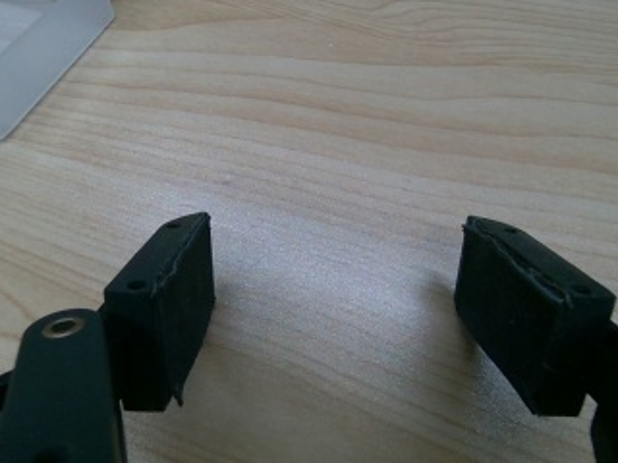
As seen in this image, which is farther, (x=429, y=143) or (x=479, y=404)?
(x=429, y=143)

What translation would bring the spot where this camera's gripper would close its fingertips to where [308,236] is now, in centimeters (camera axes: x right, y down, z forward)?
(-0.7, -0.5, 0.3)

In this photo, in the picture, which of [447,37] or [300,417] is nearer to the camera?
[300,417]

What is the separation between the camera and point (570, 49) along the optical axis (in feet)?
0.509

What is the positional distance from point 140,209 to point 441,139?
0.307 feet

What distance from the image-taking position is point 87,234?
114mm

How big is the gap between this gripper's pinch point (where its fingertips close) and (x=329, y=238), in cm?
0.5

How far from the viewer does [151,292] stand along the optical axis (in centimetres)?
6.3

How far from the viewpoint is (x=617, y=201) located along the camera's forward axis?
0.123m

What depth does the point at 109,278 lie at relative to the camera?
0.351ft

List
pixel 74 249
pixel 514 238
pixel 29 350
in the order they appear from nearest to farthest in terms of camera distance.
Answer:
pixel 29 350 < pixel 514 238 < pixel 74 249

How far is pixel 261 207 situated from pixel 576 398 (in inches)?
3.29

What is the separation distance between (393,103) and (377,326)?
76mm

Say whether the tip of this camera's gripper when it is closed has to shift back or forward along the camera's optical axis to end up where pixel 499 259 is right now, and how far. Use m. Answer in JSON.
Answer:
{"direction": "back", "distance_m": 0.035}

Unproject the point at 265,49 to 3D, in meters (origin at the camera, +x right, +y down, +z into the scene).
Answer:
(-0.016, -0.066, 0.152)

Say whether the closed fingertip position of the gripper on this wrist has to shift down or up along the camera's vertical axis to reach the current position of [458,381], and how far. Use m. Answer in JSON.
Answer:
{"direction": "down", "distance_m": 0.028}

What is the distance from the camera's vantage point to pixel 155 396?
68 mm

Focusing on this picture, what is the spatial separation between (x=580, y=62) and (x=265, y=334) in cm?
14.7

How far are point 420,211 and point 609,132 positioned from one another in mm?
72

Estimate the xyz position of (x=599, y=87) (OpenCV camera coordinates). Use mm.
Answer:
(100, -50, 146)

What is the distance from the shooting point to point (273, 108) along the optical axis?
0.452ft

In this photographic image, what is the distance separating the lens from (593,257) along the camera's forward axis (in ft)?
0.374

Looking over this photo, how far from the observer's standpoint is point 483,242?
0.272ft

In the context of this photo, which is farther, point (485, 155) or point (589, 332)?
point (485, 155)

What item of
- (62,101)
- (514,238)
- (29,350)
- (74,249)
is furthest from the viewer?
(62,101)

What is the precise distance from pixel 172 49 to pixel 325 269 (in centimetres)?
10.2

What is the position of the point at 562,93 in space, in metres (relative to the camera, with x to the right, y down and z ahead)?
(0.087, -0.047, 0.144)
